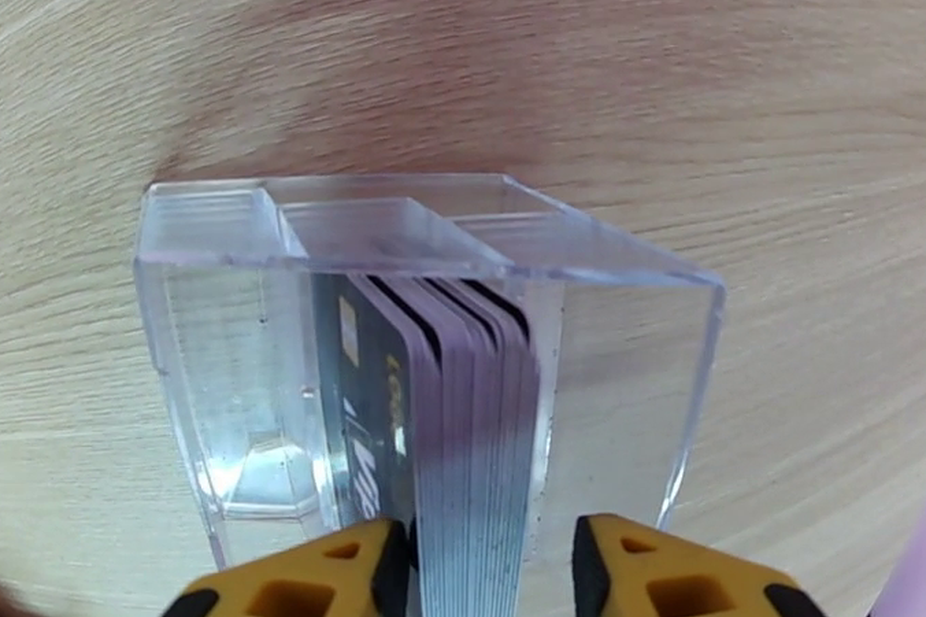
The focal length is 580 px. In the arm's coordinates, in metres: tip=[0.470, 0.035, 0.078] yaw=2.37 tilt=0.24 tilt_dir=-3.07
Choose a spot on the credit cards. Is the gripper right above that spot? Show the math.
Credit cards: pixel (465, 428)
Where the gripper would land: (496, 542)
Offset right in the image ≈ -0.006 m
Offset up in the image ≈ 0.028 m
Image right, in the arm's axes = (cos(yaw), sin(yaw)) = (cos(2.37), sin(2.37)) = (-0.717, 0.697)
Image up, in the arm's axes = (-sin(yaw), cos(yaw)) = (-0.697, -0.717)
Move = offset right × image right + offset up × image up = -0.006 × (-0.717, 0.697) + 0.028 × (-0.697, -0.717) = (-0.015, -0.024) m
Goal = tip + move = (0.470, 0.035) + (-0.015, -0.024) = (0.455, 0.011) m
Distance to move = √((-0.015)² + (-0.024)²) = 0.028 m
Lined up (within 0.02 m)? 0.028 ≥ 0.02, so no
